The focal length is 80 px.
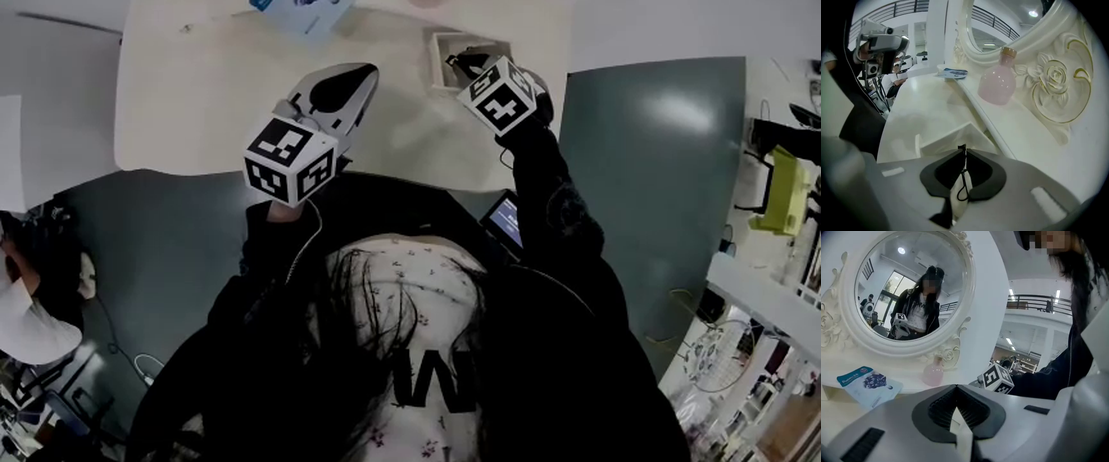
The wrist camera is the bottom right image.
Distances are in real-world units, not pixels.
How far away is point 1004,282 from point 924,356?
3.604 ft

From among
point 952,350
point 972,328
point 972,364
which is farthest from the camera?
point 972,364

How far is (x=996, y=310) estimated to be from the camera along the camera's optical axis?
0.65m

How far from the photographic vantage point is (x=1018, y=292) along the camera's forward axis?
11.750 ft

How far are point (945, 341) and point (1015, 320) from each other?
2.81 meters

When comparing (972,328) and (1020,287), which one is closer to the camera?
(972,328)

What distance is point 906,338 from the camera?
235 millimetres

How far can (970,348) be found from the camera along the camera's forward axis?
50.0 centimetres

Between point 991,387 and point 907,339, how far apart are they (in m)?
0.32

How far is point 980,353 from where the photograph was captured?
2.057ft

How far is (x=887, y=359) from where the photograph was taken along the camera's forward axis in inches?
6.98

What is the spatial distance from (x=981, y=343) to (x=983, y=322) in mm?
161

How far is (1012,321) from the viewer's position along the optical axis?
7.867 feet

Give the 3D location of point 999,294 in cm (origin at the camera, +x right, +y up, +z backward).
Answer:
(34.9, 50.5, -64.5)

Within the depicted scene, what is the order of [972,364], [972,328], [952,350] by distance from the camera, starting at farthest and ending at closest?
1. [972,364]
2. [972,328]
3. [952,350]

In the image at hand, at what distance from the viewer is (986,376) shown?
0.23m

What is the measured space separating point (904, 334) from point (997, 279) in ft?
2.77

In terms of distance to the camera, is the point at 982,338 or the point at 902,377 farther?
the point at 982,338

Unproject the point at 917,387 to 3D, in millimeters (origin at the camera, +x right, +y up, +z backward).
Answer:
(-138, -125, -187)

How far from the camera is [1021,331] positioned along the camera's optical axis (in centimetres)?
294.7

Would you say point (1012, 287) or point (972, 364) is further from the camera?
point (1012, 287)

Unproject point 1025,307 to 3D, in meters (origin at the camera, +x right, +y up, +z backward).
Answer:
(2.253, 1.445, -2.303)

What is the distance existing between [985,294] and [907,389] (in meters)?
0.65
